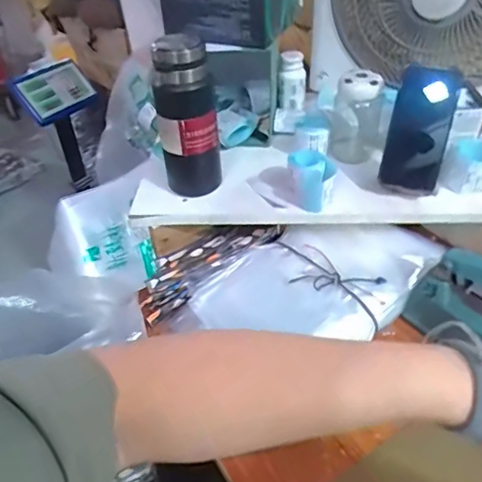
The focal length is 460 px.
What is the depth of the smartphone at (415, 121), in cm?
63.5
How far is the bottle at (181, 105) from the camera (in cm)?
66.1
